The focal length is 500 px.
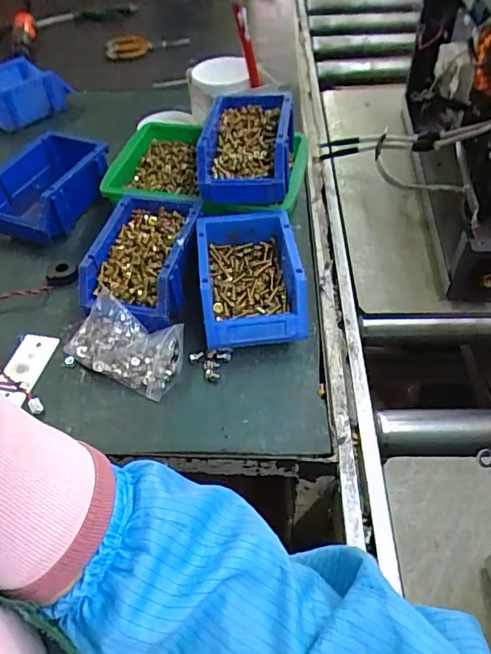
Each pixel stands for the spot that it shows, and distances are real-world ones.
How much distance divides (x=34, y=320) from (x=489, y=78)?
2.137 ft

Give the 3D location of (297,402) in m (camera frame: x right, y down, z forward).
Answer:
(0.052, 0.075, 0.497)

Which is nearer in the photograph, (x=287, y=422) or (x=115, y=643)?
(x=115, y=643)

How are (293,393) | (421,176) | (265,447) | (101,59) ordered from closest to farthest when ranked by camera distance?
(265,447)
(293,393)
(421,176)
(101,59)

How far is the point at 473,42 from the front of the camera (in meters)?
0.651

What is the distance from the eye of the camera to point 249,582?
0.253m

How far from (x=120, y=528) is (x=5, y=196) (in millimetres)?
570

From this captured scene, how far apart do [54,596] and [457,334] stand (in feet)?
1.812

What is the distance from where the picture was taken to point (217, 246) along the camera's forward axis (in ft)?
1.962

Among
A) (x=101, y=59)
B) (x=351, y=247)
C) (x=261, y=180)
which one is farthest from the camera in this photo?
(x=101, y=59)

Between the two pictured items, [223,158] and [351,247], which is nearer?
[223,158]

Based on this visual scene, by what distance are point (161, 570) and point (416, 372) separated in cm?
73.7

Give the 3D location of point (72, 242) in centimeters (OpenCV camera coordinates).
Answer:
(-23.3, -11.4, 67.1)

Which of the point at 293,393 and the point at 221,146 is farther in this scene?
the point at 221,146

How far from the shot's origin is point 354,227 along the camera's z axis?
0.722 m

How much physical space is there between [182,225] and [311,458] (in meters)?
0.309

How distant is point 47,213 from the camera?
634 mm

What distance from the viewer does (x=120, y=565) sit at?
0.237 meters

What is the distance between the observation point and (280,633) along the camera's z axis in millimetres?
245

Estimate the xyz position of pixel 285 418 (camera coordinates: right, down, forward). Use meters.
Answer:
(0.039, 0.088, 0.482)

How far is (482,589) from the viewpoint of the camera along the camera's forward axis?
40.3 centimetres

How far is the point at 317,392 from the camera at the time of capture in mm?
506

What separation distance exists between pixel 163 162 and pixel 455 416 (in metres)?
0.500
